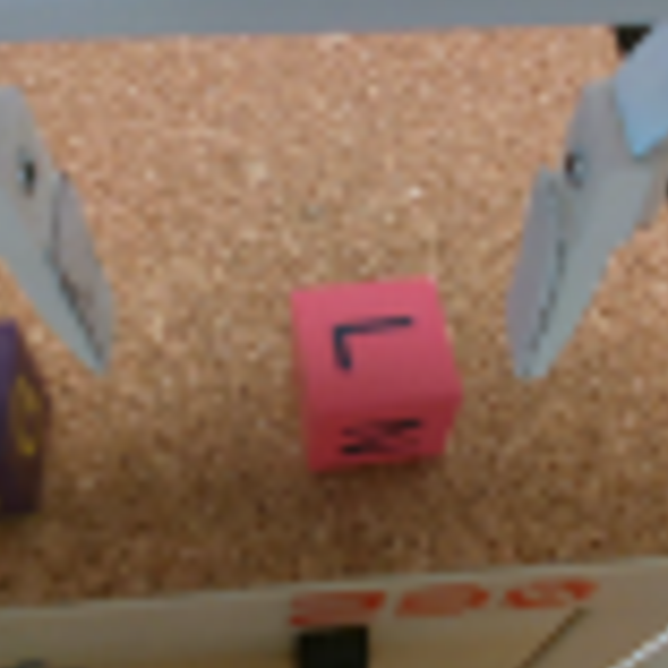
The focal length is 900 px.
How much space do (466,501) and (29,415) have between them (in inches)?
4.21

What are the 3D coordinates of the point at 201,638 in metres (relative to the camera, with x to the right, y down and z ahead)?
(-0.035, 0.081, 0.243)

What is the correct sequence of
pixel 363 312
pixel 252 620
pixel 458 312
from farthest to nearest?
pixel 458 312 → pixel 252 620 → pixel 363 312

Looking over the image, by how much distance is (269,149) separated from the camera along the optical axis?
28.1cm

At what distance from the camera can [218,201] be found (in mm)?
270

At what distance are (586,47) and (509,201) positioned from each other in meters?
0.076

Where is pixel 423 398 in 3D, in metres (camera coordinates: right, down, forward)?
(0.020, 0.015, 0.203)

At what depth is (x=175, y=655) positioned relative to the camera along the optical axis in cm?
25.7

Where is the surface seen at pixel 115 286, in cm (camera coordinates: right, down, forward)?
(-6.1, -1.3, 25.2)

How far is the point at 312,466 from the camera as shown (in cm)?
22.4

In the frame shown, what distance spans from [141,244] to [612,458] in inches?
5.61

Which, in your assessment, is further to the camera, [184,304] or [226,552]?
[184,304]

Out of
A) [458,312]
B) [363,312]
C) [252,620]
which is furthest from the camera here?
[458,312]

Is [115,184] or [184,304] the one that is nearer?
[184,304]

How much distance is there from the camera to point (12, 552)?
0.701 ft

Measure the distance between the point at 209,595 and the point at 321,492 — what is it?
3.6cm

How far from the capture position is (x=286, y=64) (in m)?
0.300

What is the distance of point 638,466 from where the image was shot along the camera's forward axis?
0.229 meters

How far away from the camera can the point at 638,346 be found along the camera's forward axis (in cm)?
24.7

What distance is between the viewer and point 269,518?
219 mm

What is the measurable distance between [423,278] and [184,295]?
73 millimetres

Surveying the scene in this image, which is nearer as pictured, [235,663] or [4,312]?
[4,312]

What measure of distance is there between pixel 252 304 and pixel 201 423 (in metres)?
0.039
